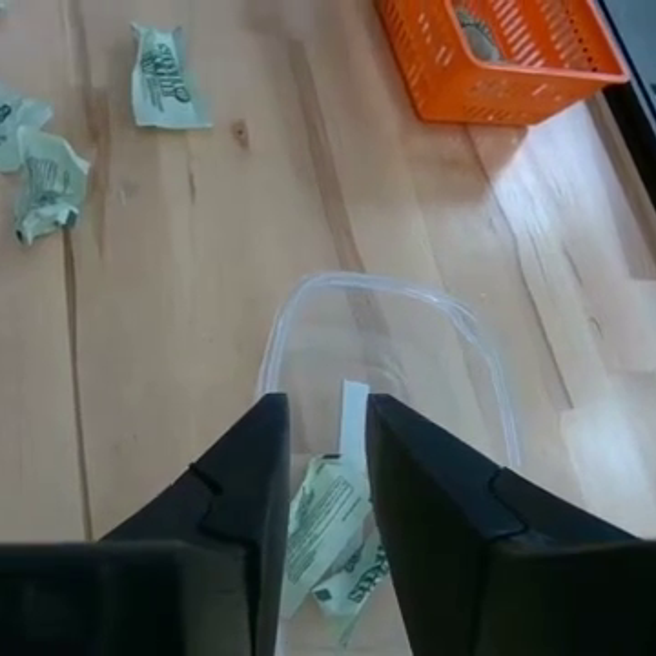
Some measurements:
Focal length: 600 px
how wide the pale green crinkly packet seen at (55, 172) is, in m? The real-world width of the pale green crinkly packet seen at (55, 172) is close to 0.027 m.
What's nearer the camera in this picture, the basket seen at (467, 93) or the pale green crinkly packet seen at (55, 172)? Between the basket seen at (467, 93) and the pale green crinkly packet seen at (55, 172), the one closer to the camera is the pale green crinkly packet.
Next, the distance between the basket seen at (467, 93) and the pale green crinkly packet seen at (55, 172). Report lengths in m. The basket seen at (467, 93) and the pale green crinkly packet seen at (55, 172) sit about 0.209 m from each other.
